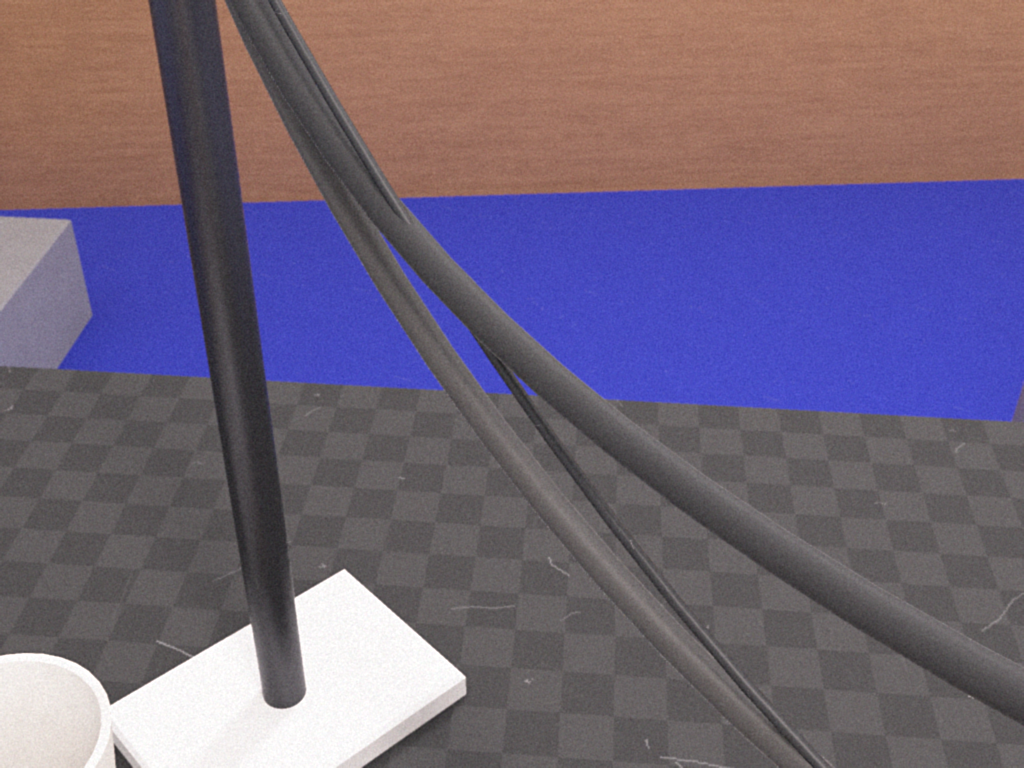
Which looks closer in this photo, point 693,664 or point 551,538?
point 693,664

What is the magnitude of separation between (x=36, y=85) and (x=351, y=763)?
2543 millimetres

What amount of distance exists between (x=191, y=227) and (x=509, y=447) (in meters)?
0.14

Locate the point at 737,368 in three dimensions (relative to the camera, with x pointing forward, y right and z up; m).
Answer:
(2.371, 0.438, 0.030)

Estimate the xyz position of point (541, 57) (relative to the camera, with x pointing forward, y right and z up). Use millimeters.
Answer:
(2761, 67, 739)

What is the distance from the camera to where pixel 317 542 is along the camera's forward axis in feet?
2.02

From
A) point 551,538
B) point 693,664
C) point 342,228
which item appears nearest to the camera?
point 693,664

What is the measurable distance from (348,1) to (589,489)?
99.87 inches

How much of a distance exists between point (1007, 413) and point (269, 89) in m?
2.18

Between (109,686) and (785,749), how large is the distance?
0.36m

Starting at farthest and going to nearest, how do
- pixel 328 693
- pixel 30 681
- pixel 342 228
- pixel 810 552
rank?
pixel 328 693 > pixel 30 681 > pixel 342 228 > pixel 810 552

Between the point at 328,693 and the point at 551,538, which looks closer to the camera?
the point at 328,693

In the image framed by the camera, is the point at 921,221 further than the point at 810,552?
Yes

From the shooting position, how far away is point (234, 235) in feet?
1.26

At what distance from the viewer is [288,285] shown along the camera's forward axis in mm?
2603

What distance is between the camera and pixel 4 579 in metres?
0.59

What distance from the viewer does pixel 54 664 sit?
0.43m

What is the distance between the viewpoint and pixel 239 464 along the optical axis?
43.5 cm

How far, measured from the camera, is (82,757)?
448 mm

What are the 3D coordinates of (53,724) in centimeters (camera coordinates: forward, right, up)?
(44.5, -16.7, -12.4)

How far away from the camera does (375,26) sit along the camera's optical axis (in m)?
2.69

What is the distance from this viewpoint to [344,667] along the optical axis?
0.53 meters

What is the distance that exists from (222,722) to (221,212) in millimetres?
235
